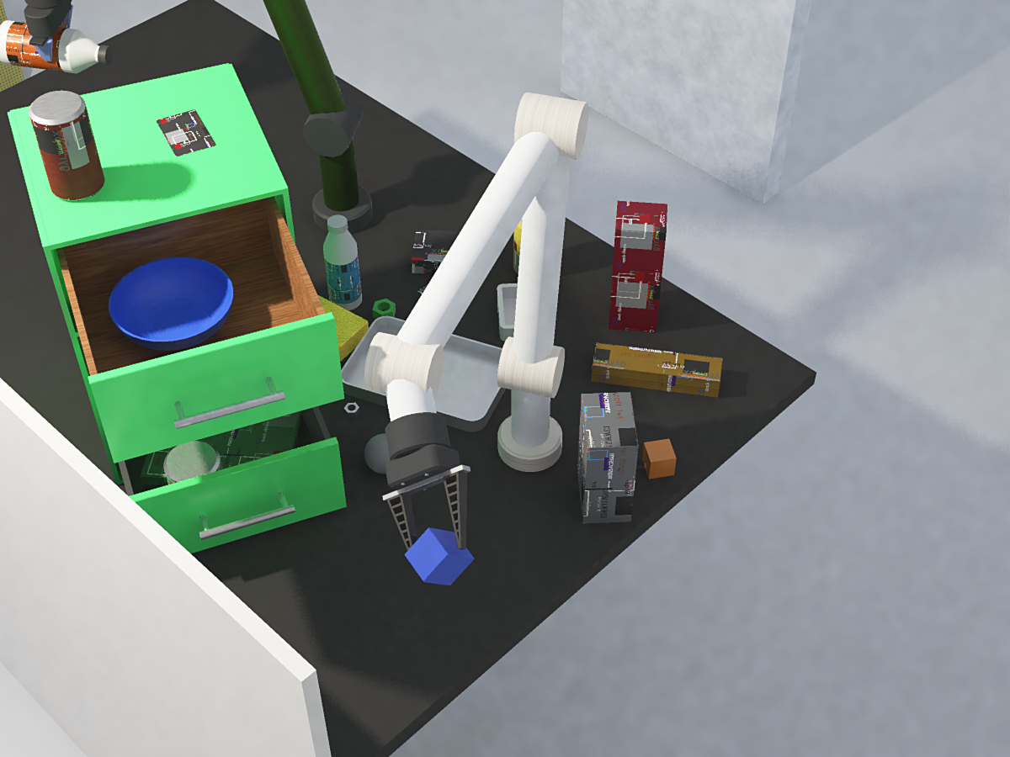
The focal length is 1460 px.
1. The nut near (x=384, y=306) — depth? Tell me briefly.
About 230 centimeters.
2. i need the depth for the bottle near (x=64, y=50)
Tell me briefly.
Close to 230 centimeters.
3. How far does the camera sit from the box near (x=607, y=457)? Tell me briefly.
191 centimeters, roughly.
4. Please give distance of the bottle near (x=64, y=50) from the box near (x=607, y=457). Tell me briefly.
Roughly 111 centimeters in a straight line.
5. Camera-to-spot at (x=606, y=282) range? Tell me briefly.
Its depth is about 234 centimeters.
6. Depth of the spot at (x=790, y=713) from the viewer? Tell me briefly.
283 centimeters or so.
